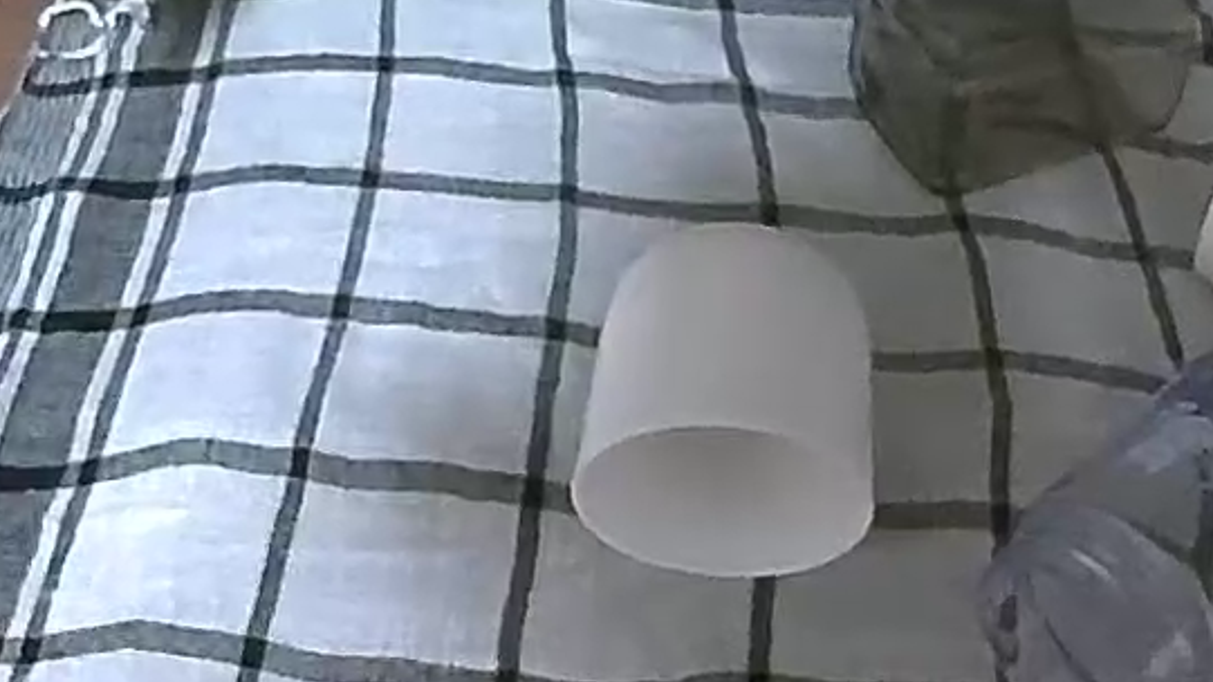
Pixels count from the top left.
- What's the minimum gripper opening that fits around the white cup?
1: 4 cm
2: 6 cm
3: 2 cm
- 2
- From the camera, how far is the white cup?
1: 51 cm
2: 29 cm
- 2
